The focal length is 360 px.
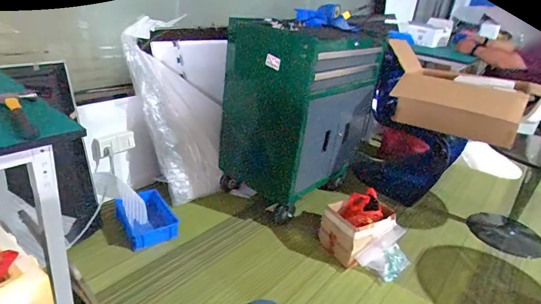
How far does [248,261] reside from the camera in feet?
4.55

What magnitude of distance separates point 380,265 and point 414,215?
0.78 metres

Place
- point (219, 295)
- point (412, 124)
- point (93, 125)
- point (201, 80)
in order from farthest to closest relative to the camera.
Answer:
point (412, 124) > point (201, 80) > point (93, 125) > point (219, 295)

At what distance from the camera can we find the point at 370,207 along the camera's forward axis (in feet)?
5.07

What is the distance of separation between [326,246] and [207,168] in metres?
0.68

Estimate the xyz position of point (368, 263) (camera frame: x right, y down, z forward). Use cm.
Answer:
(39.7, 45.4, 147.0)

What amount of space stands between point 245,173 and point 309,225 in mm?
417

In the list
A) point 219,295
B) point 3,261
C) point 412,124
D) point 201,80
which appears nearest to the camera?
point 3,261

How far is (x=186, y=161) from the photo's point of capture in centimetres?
173.0

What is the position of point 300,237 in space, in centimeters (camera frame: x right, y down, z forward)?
(13.6, 39.4, 166.2)

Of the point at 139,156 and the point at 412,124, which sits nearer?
the point at 139,156

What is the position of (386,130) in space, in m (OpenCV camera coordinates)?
(0.721, -0.135, 2.256)

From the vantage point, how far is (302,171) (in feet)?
5.24

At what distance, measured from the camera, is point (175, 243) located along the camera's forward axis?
4.915 ft

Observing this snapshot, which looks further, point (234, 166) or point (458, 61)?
point (458, 61)

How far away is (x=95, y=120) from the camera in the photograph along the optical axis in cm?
156.0

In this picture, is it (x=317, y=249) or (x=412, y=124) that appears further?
(x=412, y=124)

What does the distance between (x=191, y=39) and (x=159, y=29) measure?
0.17 m

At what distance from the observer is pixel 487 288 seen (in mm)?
1461

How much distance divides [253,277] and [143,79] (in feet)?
3.21

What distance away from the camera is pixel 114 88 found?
63.68 inches

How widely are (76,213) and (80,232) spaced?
11.6 centimetres

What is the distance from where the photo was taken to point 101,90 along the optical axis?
1.59 metres
